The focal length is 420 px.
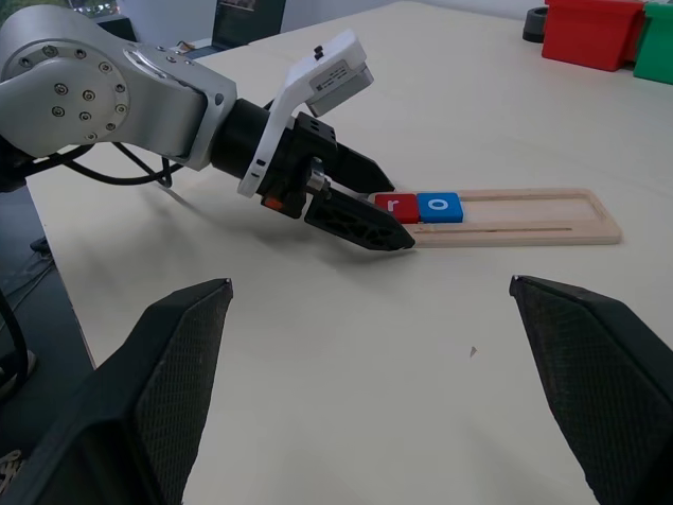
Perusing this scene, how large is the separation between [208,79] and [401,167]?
18.3 cm

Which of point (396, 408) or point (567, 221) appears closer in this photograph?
point (396, 408)

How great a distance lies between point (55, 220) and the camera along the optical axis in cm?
33.8

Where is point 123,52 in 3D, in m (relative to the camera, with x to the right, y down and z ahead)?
(-0.114, -0.107, 0.219)

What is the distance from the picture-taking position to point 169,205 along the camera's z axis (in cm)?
34.4

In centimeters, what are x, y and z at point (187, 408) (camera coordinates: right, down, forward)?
(-2.6, 2.7, 7.2)

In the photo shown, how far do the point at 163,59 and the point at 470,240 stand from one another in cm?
22.1

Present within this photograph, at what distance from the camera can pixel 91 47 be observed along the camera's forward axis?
203 millimetres

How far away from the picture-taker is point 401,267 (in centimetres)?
27.3

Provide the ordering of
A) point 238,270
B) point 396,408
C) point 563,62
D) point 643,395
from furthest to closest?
1. point 563,62
2. point 238,270
3. point 396,408
4. point 643,395

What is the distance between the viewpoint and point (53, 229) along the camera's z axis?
0.329 metres

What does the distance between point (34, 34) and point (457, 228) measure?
0.264 meters

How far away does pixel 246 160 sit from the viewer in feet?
0.836

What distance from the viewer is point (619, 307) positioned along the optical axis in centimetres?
7.4

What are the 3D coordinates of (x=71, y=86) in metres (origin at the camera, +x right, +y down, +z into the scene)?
(-0.132, -0.083, 0.204)

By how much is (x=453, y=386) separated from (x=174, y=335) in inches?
6.68

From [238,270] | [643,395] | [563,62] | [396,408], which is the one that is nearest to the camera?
[643,395]

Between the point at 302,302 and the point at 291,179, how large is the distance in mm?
76

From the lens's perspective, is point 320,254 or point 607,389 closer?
point 607,389

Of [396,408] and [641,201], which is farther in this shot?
[641,201]

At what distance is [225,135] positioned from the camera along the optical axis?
25.0 cm

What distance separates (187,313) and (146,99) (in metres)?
0.196

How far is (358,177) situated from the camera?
316 millimetres
